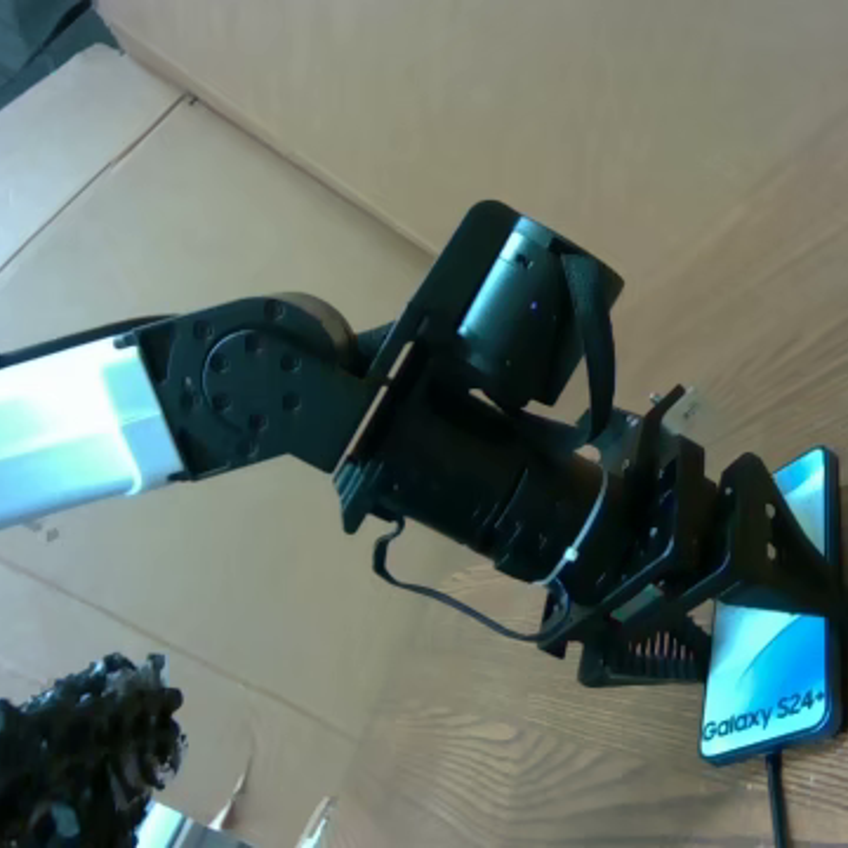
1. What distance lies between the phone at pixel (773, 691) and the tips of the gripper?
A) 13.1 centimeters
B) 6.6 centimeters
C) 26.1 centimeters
C
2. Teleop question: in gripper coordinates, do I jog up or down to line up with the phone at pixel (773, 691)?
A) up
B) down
B
